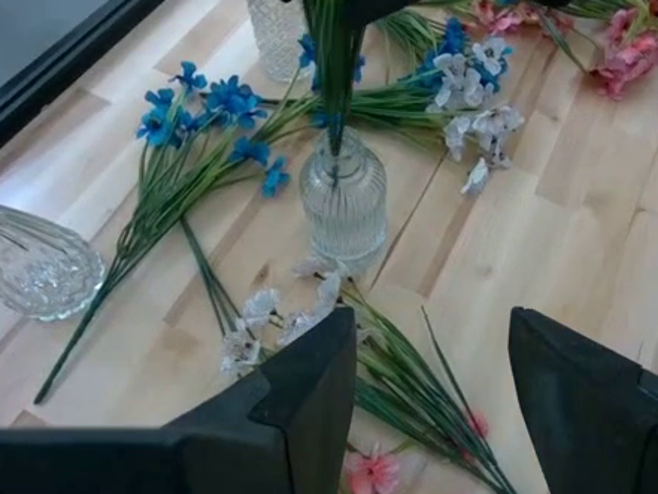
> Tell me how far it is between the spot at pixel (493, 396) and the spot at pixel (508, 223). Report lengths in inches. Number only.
5.9
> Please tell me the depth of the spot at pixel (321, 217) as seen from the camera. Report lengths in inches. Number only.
13.4
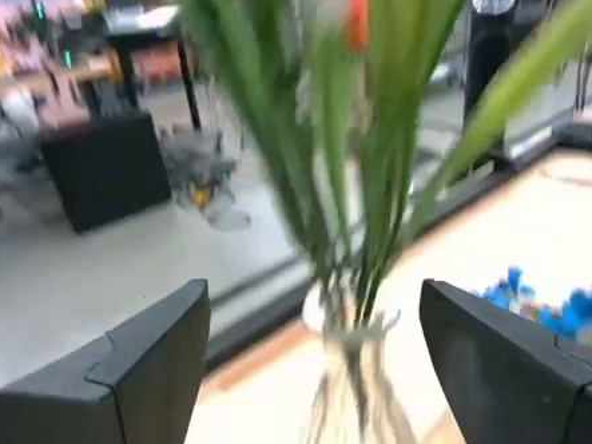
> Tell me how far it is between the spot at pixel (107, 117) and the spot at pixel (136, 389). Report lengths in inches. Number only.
104.9
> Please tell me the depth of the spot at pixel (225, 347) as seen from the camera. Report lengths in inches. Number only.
12.9
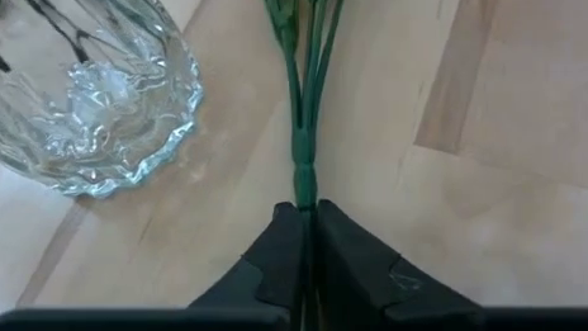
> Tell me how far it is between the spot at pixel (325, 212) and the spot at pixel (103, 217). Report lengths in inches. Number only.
2.6
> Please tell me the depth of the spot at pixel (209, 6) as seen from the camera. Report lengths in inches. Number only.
5.8
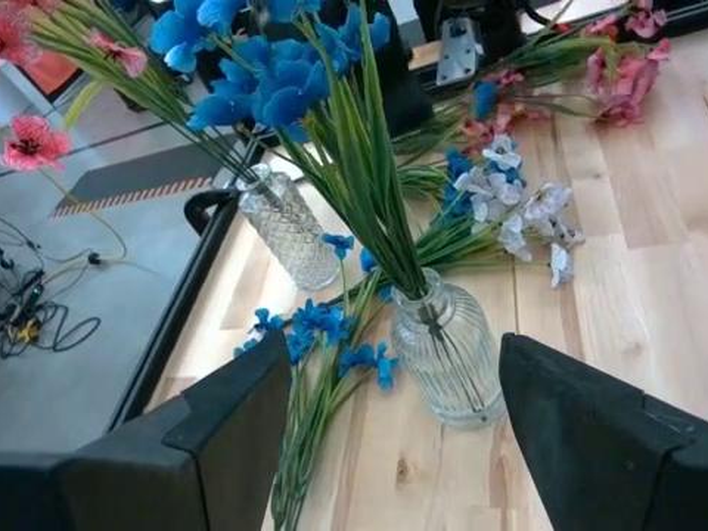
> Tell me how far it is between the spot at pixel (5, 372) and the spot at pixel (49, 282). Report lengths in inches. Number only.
23.6
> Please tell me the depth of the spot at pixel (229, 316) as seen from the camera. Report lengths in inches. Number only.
20.6
